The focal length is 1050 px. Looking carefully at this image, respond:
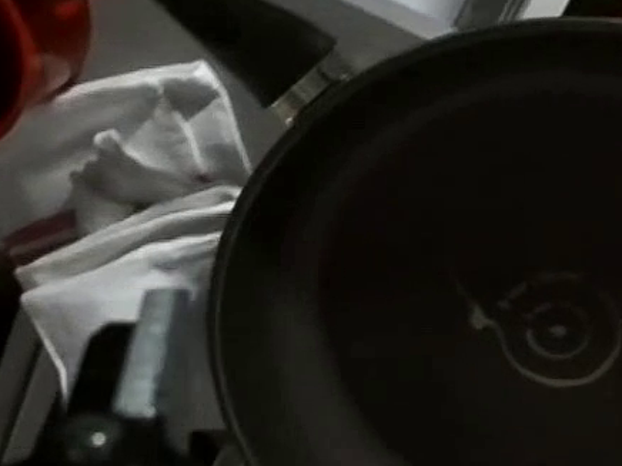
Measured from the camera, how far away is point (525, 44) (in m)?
0.43

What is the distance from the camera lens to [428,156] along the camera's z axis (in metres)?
0.47

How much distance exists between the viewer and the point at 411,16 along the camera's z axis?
51.0 centimetres

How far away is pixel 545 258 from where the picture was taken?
483 mm

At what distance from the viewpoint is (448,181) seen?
476 mm

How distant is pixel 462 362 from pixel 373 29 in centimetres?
16.8

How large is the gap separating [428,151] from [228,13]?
0.362ft

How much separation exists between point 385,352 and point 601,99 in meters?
0.16

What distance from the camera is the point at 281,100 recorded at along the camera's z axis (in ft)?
1.63

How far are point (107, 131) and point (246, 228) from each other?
10.7 centimetres

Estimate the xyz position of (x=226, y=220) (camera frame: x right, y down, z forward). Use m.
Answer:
(-0.037, -0.006, 0.451)

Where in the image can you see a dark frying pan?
(588,194)

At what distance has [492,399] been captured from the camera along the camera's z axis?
0.52 metres

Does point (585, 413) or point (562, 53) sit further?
point (585, 413)

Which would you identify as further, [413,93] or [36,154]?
[36,154]

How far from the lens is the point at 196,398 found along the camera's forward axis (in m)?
0.53

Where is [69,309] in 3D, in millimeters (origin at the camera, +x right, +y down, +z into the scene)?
(-117, 37, 501)
